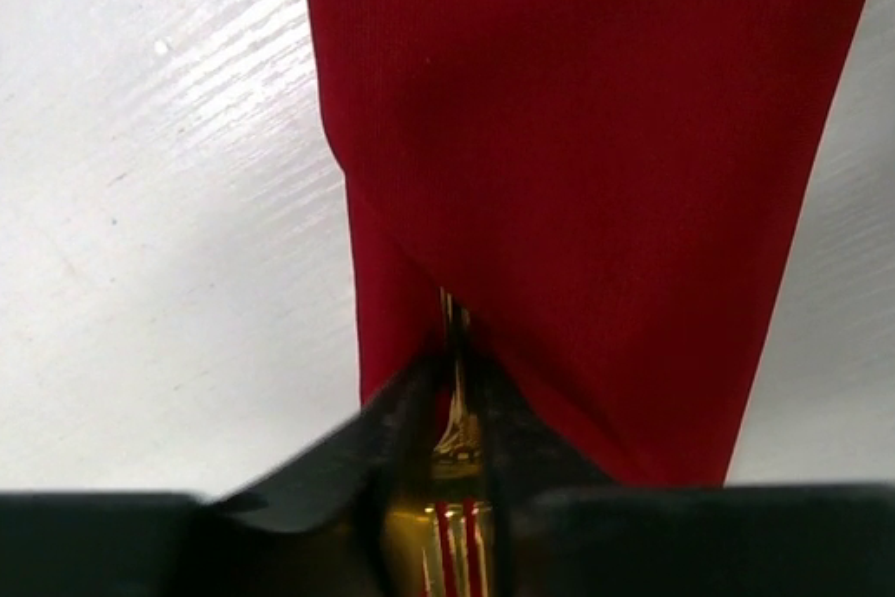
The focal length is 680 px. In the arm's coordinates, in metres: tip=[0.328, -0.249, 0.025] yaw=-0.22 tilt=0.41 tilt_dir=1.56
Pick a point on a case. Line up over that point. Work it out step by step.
Case: at (599, 131)
Going straight down, the gripper lands at: (455, 370)
Offset right in the image ≈ 0.027 m
Offset up in the image ≈ 0.052 m
Image right, in the arm's axes = (cos(yaw), sin(yaw)) = (cos(-0.22), sin(-0.22)) = (0.976, -0.218)
Image up, in the arm's axes = (-sin(yaw), cos(yaw)) = (0.218, 0.976)
Move = offset right * image right + offset up * image up = 0.027 * (0.976, -0.218) + 0.052 * (0.218, 0.976) = (0.038, 0.045) m
Goal = tip + move = (0.328, -0.249) + (0.038, 0.045) = (0.366, -0.204) m
Length of the move = sqrt(0.038^2 + 0.045^2) = 0.059 m
Lined up already (within 0.02 m)? 0.059 >= 0.02, so no
